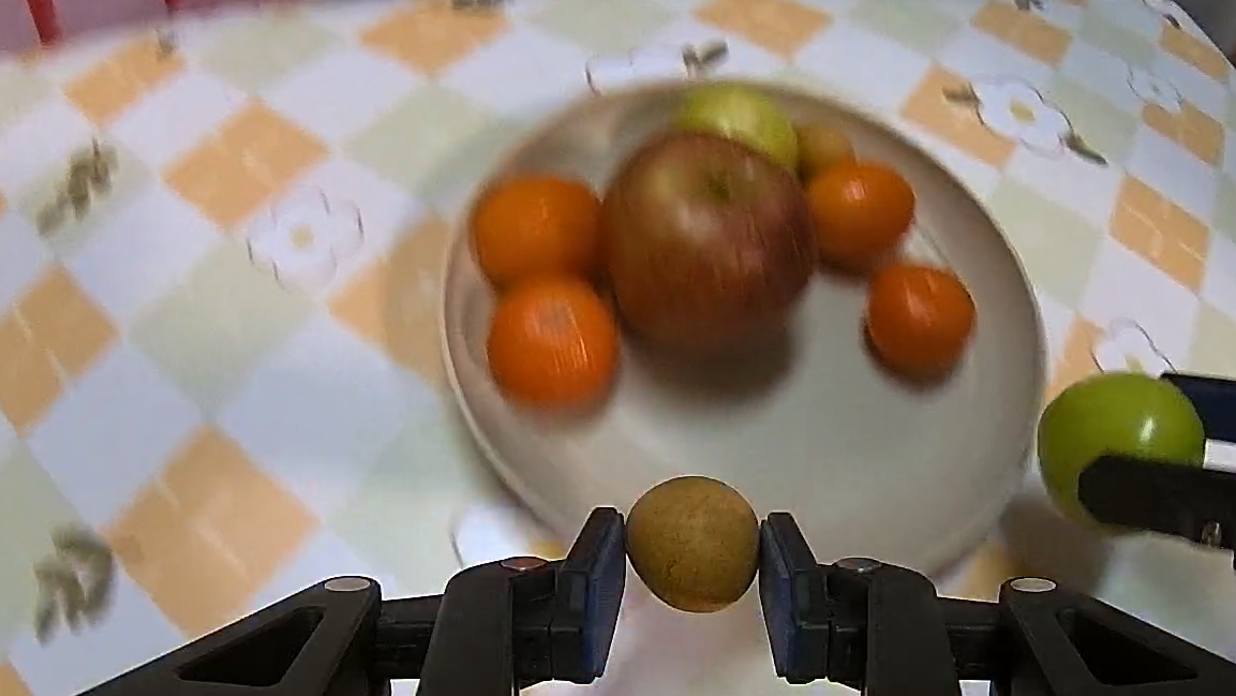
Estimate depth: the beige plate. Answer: 24 centimeters
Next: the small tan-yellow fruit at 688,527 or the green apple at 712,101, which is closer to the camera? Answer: The small tan-yellow fruit
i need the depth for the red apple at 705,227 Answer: 21 centimeters
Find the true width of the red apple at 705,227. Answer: 6 centimeters
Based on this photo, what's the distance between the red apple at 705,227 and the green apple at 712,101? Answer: 7 centimeters
